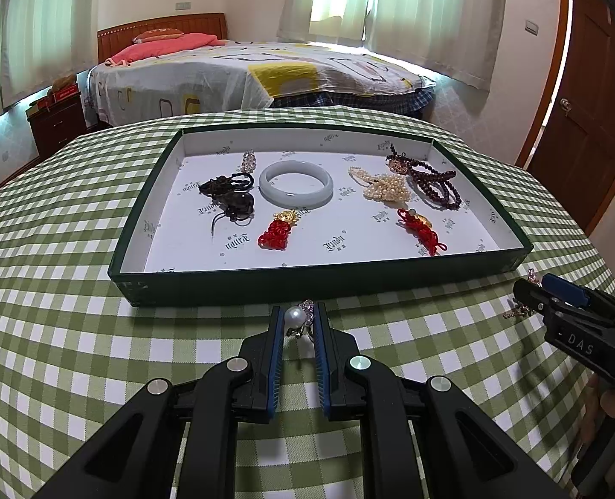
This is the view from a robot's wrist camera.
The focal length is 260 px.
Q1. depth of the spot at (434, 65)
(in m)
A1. 1.177 m

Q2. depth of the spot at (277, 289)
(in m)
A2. 0.145 m

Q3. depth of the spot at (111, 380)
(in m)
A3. 0.104 m

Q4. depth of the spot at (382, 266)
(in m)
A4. 0.144 m

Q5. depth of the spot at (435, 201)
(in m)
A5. 0.249 m

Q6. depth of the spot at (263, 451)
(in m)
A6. 0.097 m

